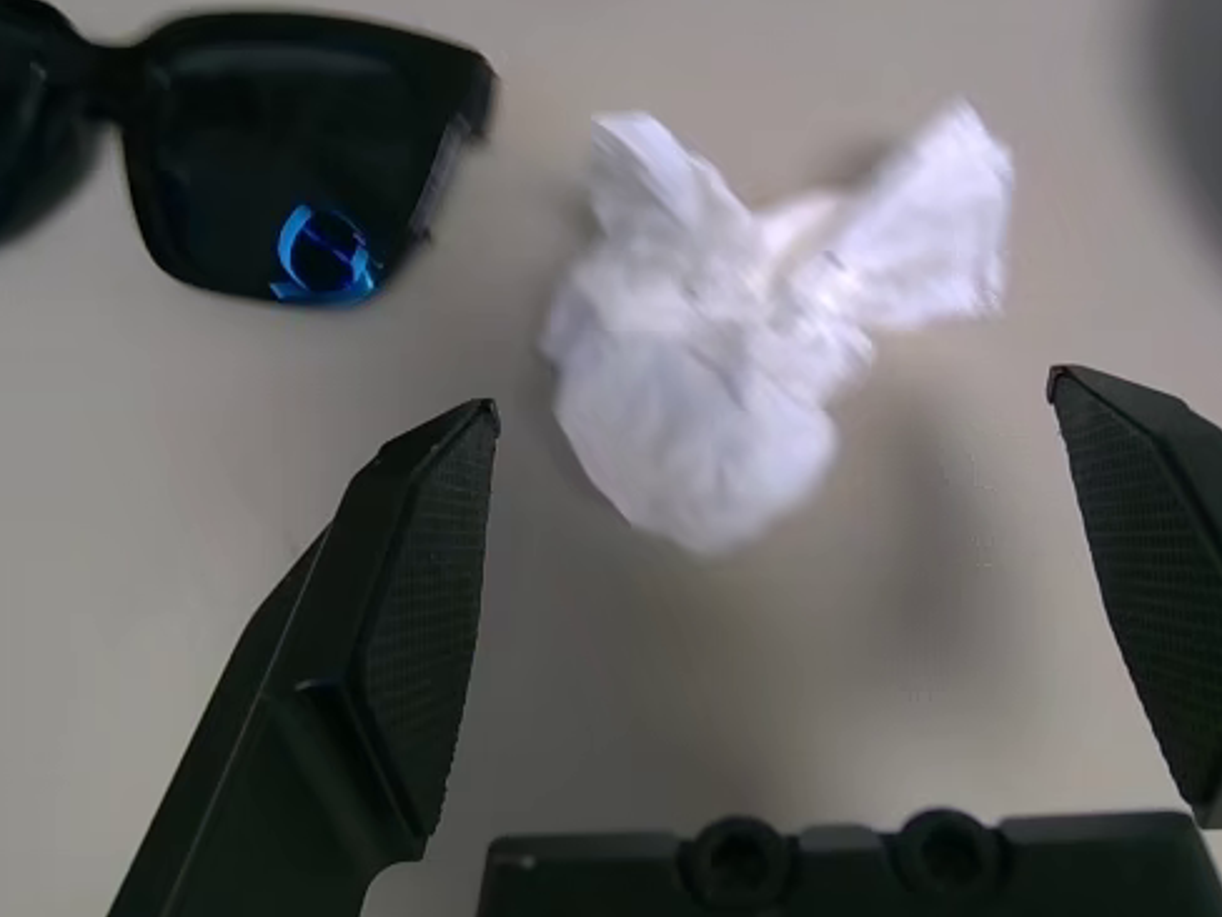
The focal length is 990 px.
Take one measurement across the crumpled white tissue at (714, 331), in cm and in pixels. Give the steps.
Physical span: about 6.9 cm
Edge pixels: (541, 336), (932, 325)
Span in the image = sqrt((932 - 541)^2 + (336 - 325)^2) = 391 px
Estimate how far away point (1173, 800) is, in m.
0.140
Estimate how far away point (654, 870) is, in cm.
6.3
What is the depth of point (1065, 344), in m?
0.172
